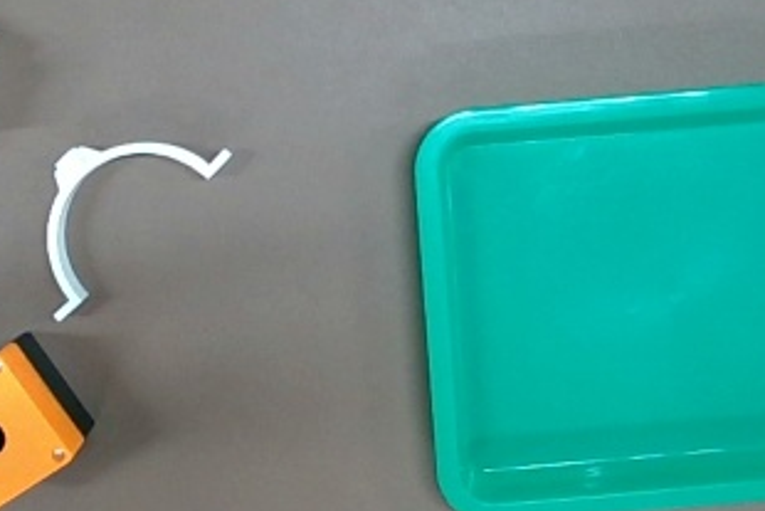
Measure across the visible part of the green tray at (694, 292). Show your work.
Real span: about 26.5 cm
Opposite edges: (680, 91), (714, 502)
Apparent span = sqrt((714 - 680)^2 + (502 - 91)^2) = 412 px
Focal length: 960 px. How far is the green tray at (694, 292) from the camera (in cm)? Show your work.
Depth = focal length * real span / apparent span = 960 * 26.5 / 412 = 61.7 cm
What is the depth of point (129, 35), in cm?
59.2
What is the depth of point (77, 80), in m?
0.597
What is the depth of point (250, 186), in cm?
60.7
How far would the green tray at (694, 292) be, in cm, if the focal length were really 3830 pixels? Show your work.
Depth = focal length * real span / apparent span = 3830 * 26.5 / 412 = 246.3 cm
